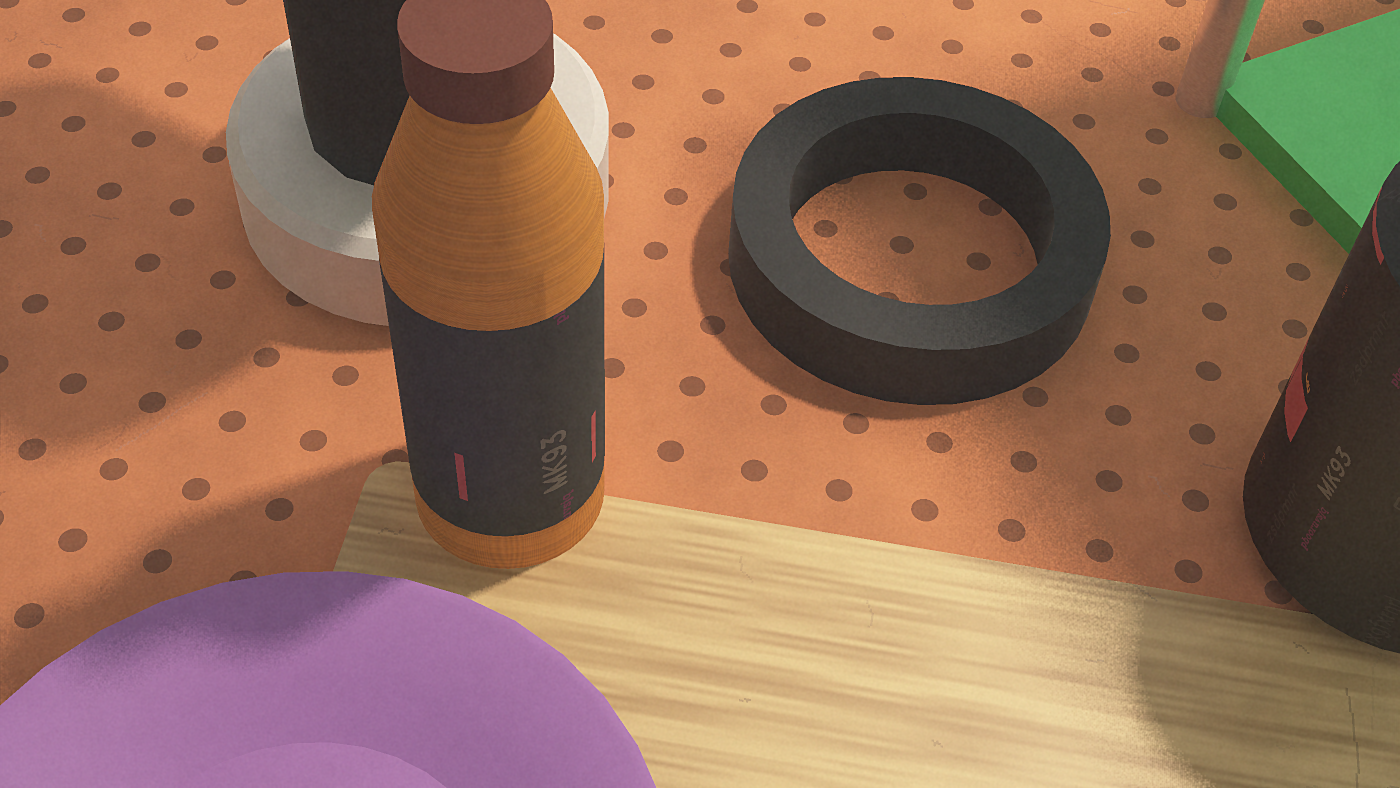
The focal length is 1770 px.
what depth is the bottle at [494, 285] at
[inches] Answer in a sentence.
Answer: Relative to the camera, the bottle at [494, 285] sits at a depth of 14.5 inches.
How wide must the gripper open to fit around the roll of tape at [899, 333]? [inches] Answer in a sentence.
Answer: The real width of the roll of tape at [899, 333] is roughly 4.1 inches.
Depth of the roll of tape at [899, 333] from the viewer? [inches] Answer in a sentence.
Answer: The distance between the lens and the roll of tape at [899, 333] is 18.7 inches.
